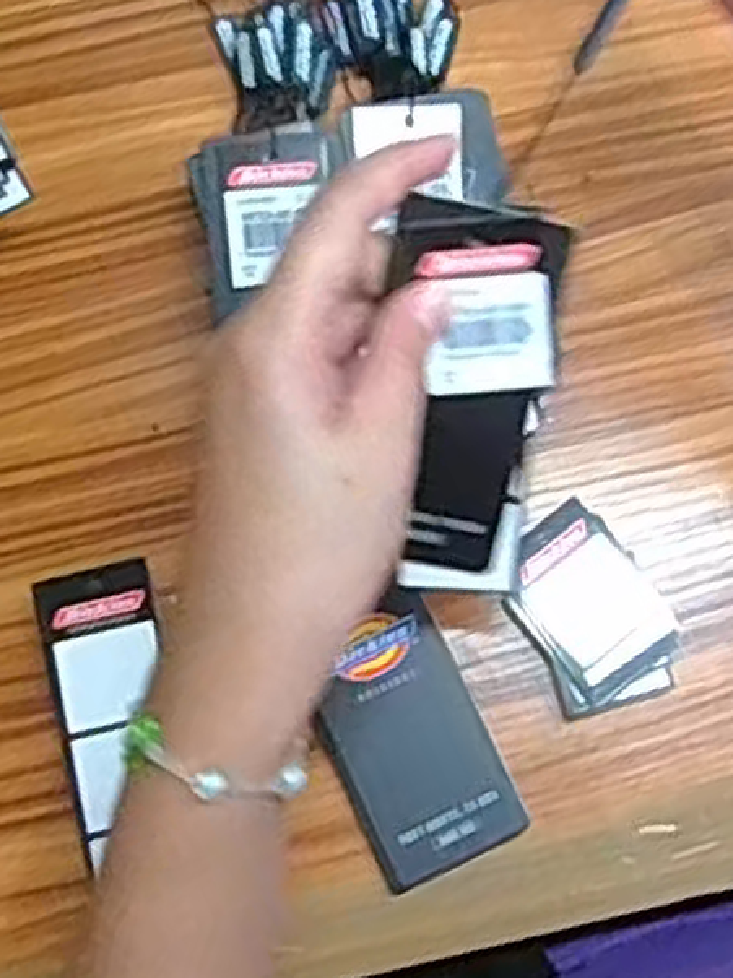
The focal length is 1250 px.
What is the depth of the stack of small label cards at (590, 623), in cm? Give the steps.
Edges: (549, 513), (651, 696)
True size ≈ 7.3 cm
Size in the image = √((651 - 549)² + (696 - 513)²) = 210 px
Distance from the camera = focal length × true size / size in the image = 1250 × 7.3 / 210 = 43.5 cm
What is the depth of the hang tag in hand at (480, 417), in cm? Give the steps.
Edges: (487, 206), (439, 589)
True size ≈ 11.0 cm
Size in the image = √((487 - 439)² + (589 - 206)²) = 386 px
Distance from the camera = focal length × true size / size in the image = 1250 × 11.0 / 386 = 35.6 cm
